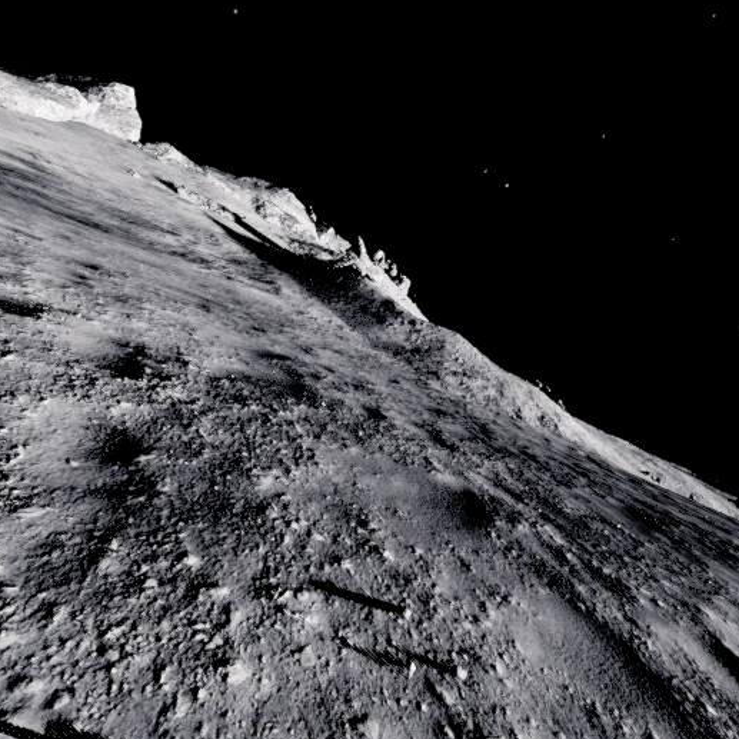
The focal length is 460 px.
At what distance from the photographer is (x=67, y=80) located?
145 feet

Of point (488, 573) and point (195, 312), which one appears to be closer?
point (488, 573)

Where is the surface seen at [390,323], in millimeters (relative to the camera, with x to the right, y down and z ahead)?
(1165, -2562, 25026)

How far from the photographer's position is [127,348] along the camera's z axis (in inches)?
160

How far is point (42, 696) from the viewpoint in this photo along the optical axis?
3.95 ft

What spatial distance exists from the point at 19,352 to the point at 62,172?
82.7 feet

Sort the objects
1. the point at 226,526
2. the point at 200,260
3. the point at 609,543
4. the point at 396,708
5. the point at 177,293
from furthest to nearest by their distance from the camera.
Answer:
1. the point at 200,260
2. the point at 177,293
3. the point at 609,543
4. the point at 226,526
5. the point at 396,708

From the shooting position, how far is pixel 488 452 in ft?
24.2

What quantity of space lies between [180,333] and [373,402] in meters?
2.96

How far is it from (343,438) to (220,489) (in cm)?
194

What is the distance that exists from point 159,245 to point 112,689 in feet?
66.2

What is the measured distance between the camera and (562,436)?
21.8 meters

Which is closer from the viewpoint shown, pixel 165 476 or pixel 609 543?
pixel 165 476

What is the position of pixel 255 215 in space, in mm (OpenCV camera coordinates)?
(-12012, -16278, 46998)

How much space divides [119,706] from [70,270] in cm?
577

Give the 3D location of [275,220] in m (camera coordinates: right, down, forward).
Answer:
(-10.31, -16.30, 48.94)

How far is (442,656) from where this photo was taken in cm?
200

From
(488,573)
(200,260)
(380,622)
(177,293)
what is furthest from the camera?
(200,260)

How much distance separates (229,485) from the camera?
2642 mm

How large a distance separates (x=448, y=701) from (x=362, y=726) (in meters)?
0.42

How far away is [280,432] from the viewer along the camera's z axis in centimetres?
385

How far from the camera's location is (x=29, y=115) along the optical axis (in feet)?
96.7

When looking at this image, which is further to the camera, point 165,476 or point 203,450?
point 203,450
